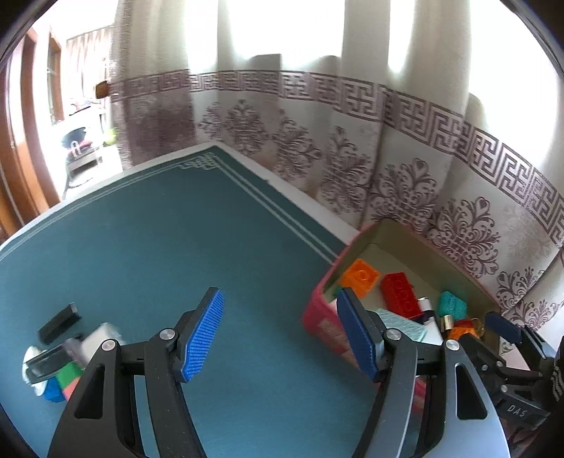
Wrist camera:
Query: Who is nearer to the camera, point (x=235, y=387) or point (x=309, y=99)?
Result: point (x=235, y=387)
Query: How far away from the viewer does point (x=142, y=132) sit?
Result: approximately 15.6 in
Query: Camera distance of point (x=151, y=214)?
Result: approximately 12.1 in
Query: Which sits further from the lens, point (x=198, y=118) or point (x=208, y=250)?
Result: point (x=198, y=118)
